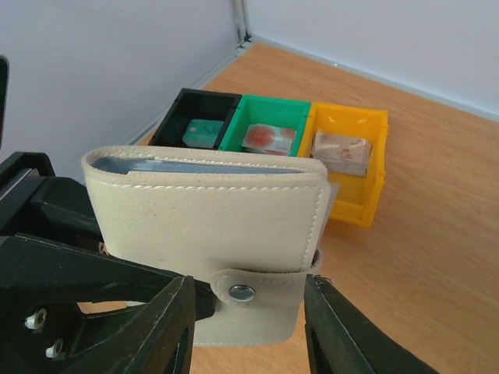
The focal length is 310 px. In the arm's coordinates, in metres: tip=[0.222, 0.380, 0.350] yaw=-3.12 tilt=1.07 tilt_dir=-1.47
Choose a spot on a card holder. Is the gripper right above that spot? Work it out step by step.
Card holder: pixel (232, 220)
Spot straight below the gripper: (264, 322)
Error right in the picture: about -0.005 m
Error up in the picture: about 0.022 m
Picture right, in the arm's axes = (cos(yaw), sin(yaw)) = (cos(-3.12), sin(-3.12)) = (-1.000, -0.022)
Picture up, in the arm's axes = (-sin(yaw), cos(yaw)) = (0.022, -1.000)
Move = error right * picture right + error up * picture up = -0.005 * (-1.000, -0.022) + 0.022 * (0.022, -1.000) = (0.005, -0.022) m
New position = tip + move = (0.222, 0.380) + (0.005, -0.022) = (0.227, 0.358) m
Length of the move = sqrt(0.005^2 + (-0.022)^2) = 0.023 m
Lined up (within 0.02 m)? 0.023 >= 0.02, so no
